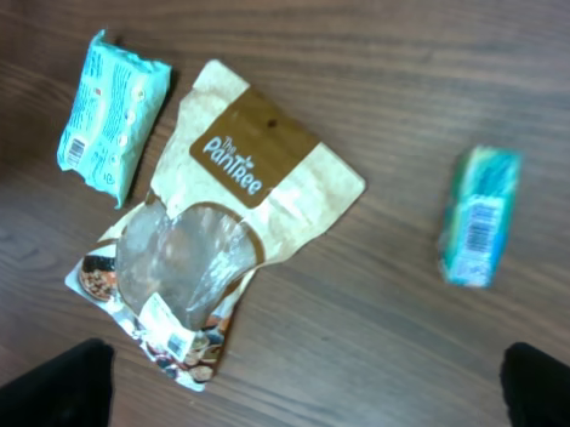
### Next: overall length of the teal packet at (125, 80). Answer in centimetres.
11.6 centimetres

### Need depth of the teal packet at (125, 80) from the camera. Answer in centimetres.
29.6 centimetres

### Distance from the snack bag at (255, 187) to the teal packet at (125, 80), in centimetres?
13.7 centimetres

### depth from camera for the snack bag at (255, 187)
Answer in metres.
0.264 metres

